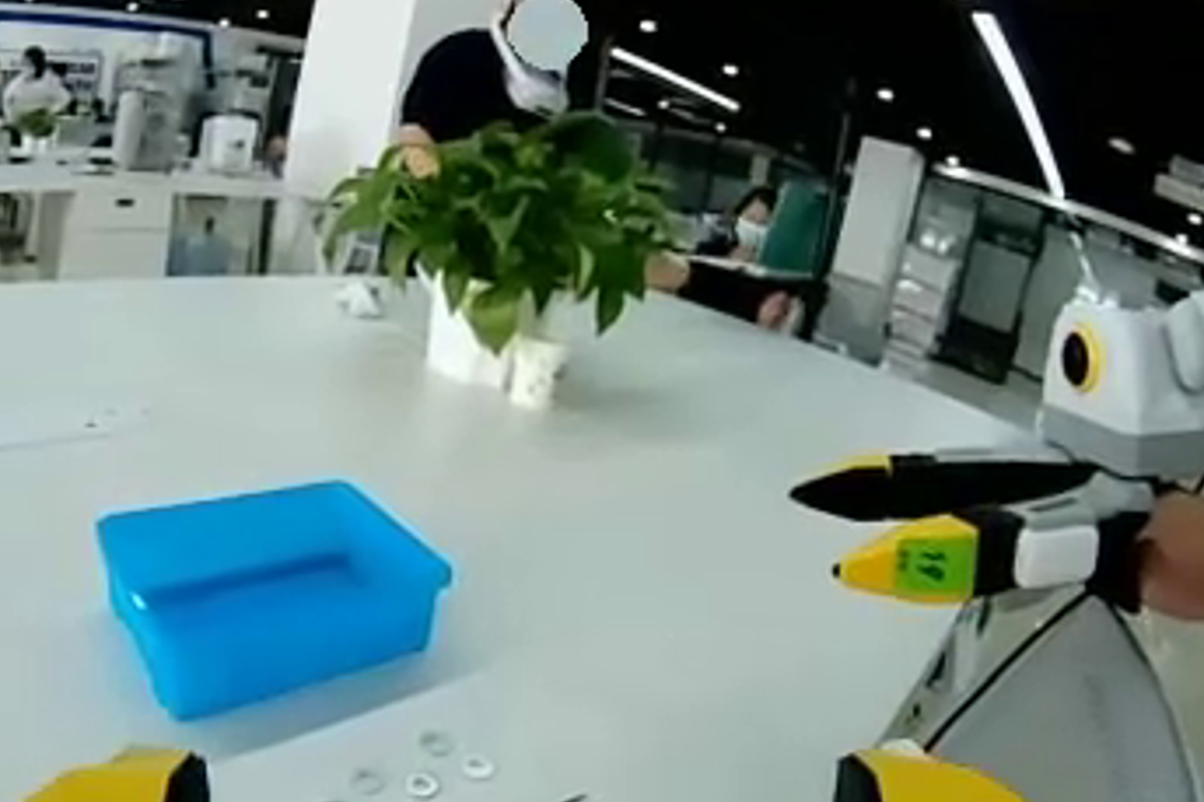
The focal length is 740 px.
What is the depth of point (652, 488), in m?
0.692
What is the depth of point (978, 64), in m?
3.619
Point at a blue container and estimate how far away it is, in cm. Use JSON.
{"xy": [260, 593], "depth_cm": 41.3}
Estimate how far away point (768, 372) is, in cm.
133.3
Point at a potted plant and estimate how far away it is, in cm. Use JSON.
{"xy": [540, 218], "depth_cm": 75.7}
